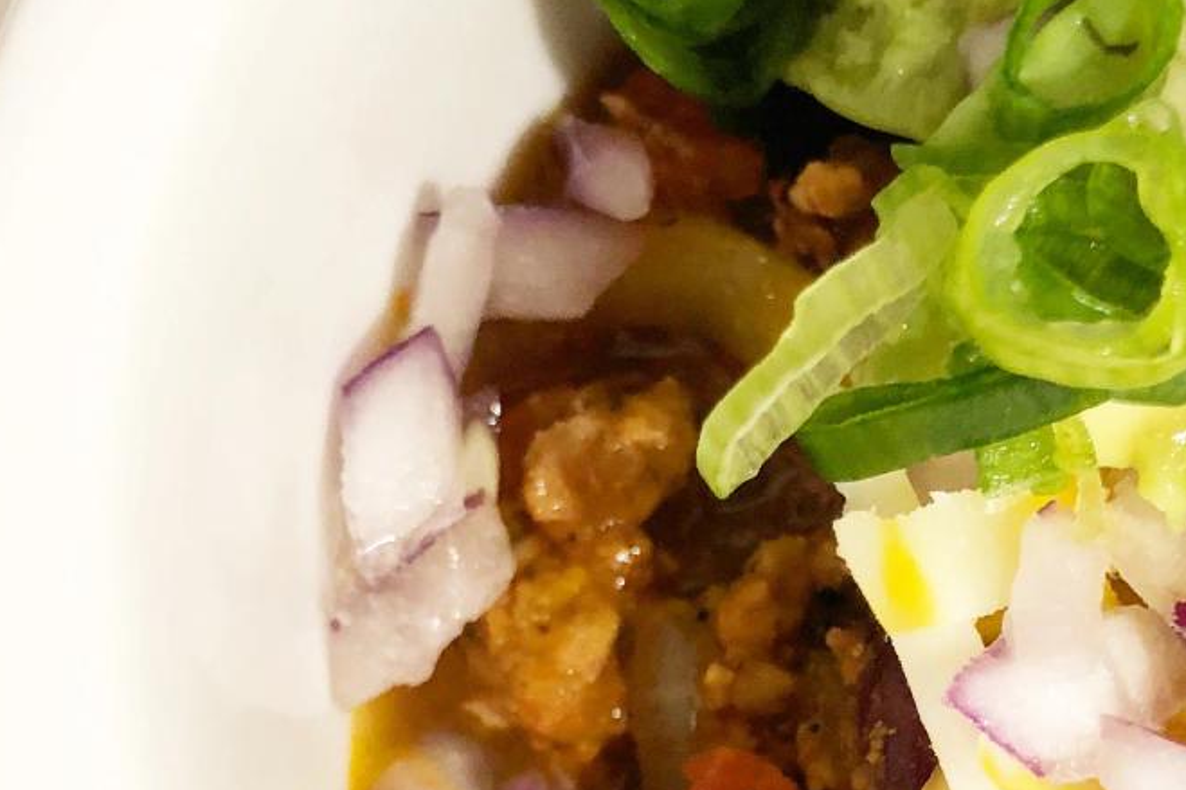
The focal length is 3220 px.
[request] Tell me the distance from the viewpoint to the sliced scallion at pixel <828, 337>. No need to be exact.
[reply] About 6 inches.
